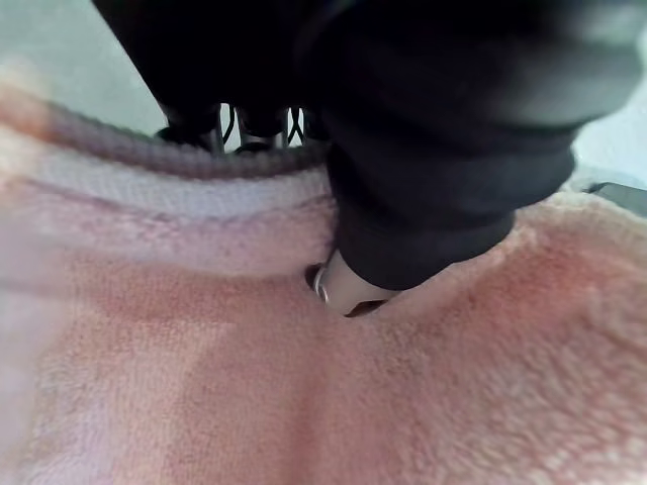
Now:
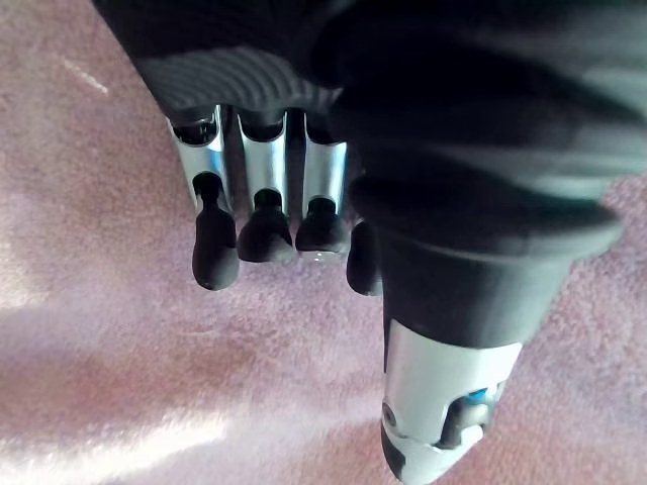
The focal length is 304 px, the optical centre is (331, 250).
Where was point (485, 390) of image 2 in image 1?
on the gripper
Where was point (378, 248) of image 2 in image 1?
on the gripper
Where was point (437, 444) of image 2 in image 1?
on the gripper
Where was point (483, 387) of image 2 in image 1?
on the gripper
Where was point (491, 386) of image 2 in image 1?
on the gripper
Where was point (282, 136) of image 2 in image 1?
on the gripper
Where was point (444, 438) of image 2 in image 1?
on the gripper
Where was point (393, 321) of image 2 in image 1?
on the gripper
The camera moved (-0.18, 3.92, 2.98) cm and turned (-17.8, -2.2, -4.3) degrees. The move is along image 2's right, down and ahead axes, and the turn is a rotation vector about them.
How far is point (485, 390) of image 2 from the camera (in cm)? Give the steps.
Same point in image 1: it moves with the camera, so can't triangulate
Depth: about 6.7 cm
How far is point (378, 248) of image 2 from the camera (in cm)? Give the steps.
Same point in image 1: it moves with the camera, so can't triangulate
Depth: about 6.4 cm
